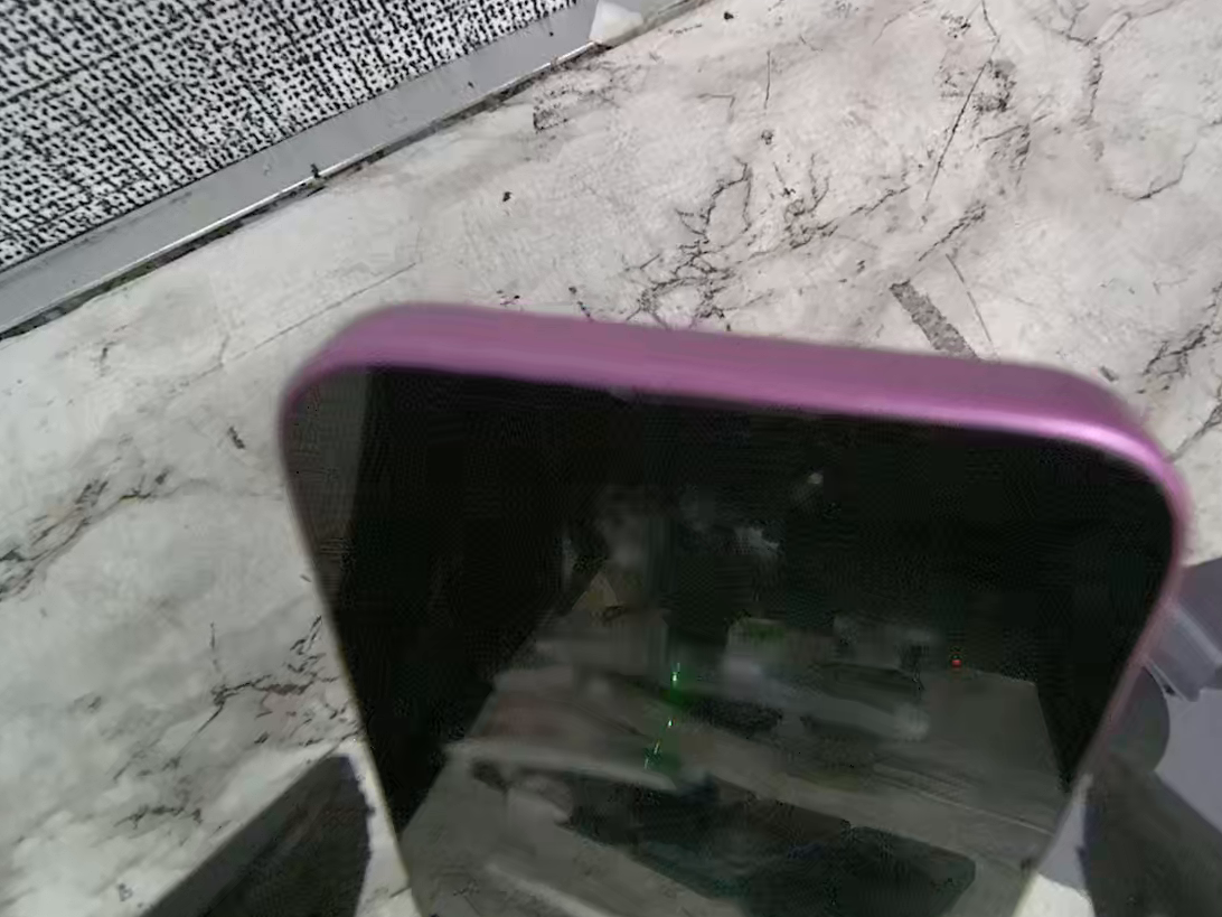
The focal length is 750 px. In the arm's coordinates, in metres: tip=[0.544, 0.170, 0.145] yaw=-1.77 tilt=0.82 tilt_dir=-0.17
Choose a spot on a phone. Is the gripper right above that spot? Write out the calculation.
Phone: at (746, 601)
Going straight down, the gripper lands at: (711, 805)
Error right in the image ≈ 0.004 m
Error up in the image ≈ 0.019 m
Image right, in the arm's axes = (cos(yaw), sin(yaw)) = (cos(-1.77), sin(-1.77)) = (-0.198, -0.980)
Image up, in the arm's axes = (-sin(yaw), cos(yaw)) = (0.980, -0.198)
Move = error right × image right + error up × image up = 0.004 × (-0.198, -0.980) + 0.019 × (0.980, -0.198) = (0.018, -0.008) m
Target = tip + move = (0.544, 0.170) + (0.018, -0.008) = (0.562, 0.162) m
Distance to move = √(0.018² + (-0.008)²) = 0.01970 m
Lined up (within 0.02 m)? 0.01970 < 0.02, so yes
